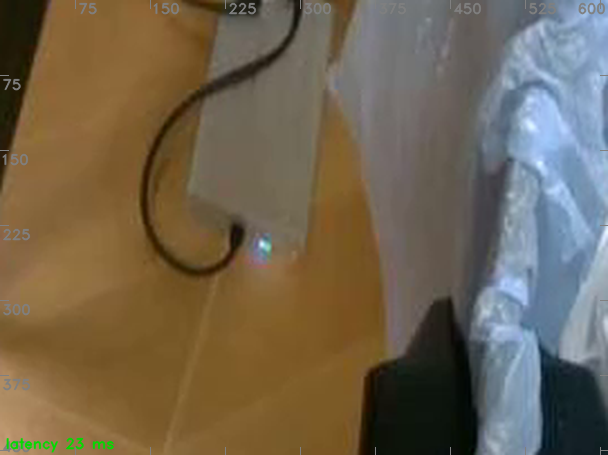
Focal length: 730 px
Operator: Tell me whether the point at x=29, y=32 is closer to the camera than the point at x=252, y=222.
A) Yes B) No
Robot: A)
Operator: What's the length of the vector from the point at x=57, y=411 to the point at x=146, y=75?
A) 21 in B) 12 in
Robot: B)
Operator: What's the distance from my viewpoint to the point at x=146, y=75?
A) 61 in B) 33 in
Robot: B)
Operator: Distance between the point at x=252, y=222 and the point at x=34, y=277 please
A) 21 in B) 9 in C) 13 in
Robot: B)
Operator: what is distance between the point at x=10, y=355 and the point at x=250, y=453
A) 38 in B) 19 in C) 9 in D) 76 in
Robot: C)
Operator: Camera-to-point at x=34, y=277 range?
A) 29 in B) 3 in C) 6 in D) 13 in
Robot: A)
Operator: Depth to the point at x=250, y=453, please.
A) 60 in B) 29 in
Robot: B)
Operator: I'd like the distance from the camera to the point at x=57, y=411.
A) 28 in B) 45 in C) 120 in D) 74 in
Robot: A)
